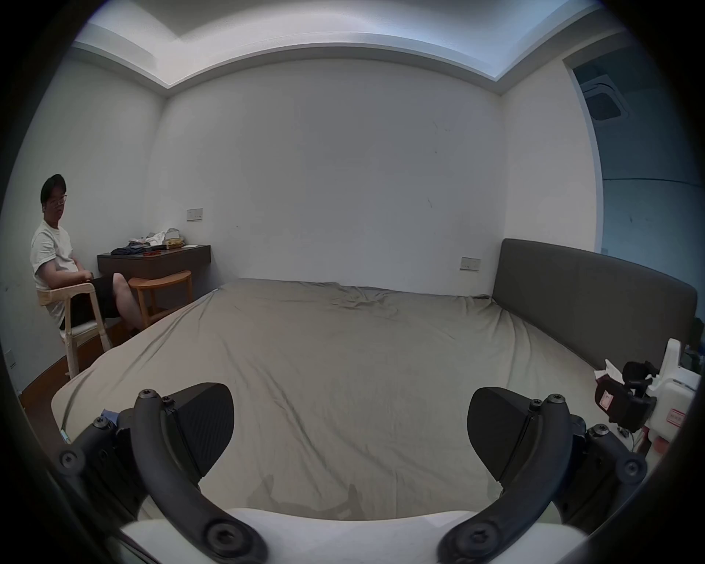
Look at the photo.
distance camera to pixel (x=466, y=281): 1455 millimetres
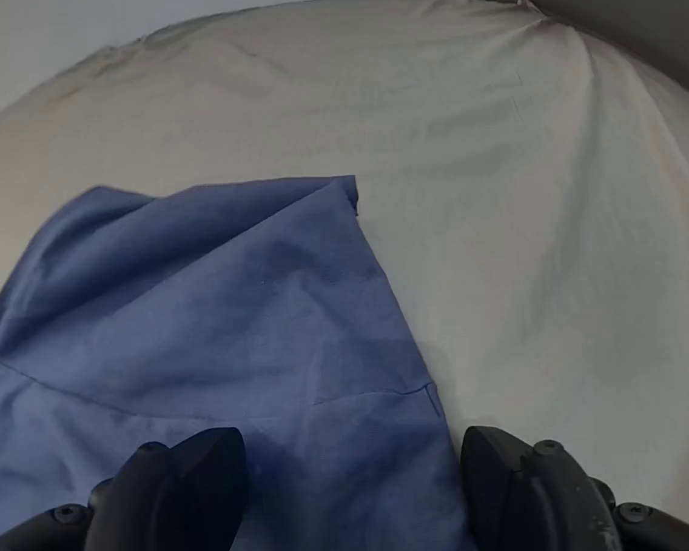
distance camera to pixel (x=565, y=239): 149 millimetres
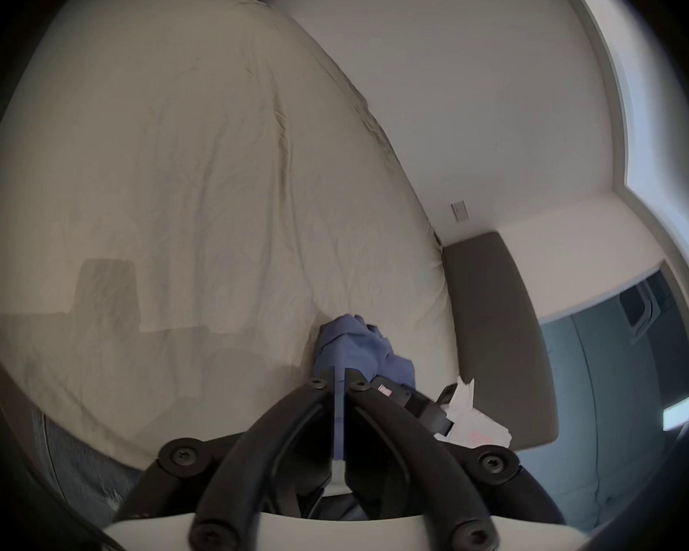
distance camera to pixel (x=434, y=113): 977 millimetres
